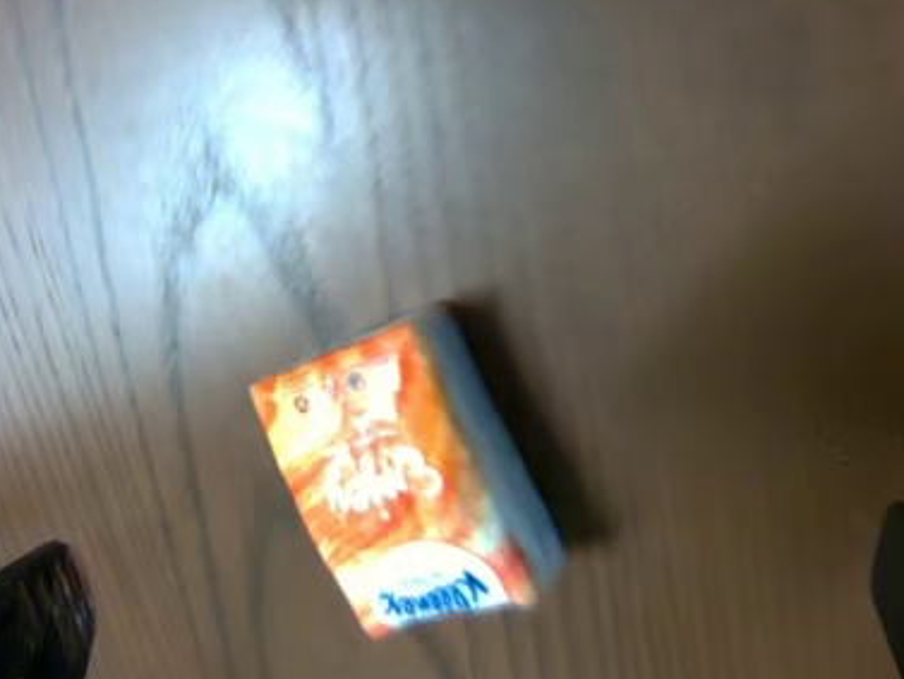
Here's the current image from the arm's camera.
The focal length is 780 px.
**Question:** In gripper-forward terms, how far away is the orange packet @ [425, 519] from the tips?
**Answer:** It's 7.3cm.

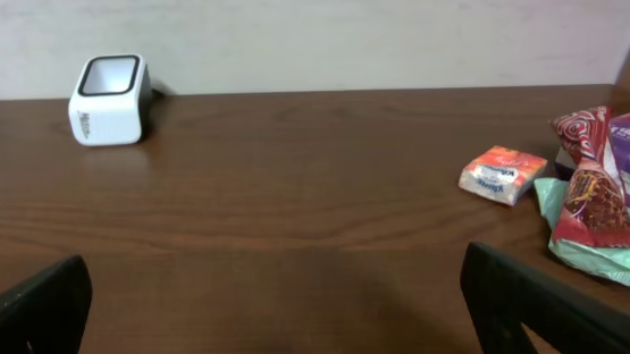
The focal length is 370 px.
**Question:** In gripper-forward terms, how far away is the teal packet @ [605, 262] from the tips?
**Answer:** It's 14.0cm.

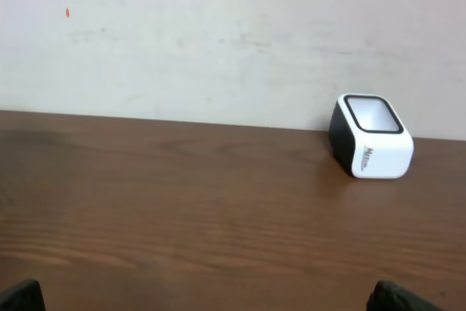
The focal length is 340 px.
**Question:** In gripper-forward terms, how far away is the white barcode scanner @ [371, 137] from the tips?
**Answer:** It's 36.6cm.

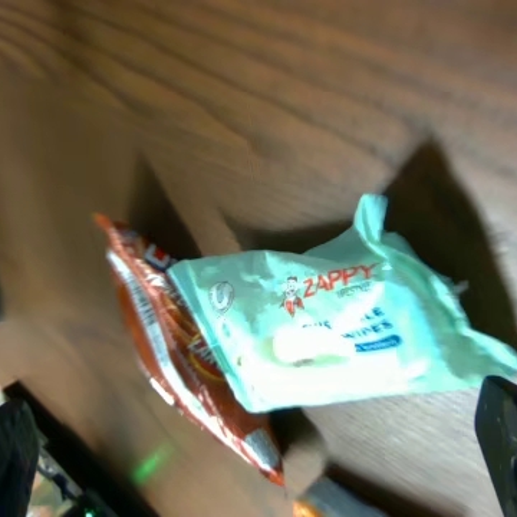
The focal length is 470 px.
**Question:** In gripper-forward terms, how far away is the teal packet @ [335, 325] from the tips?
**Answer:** It's 6.8cm.

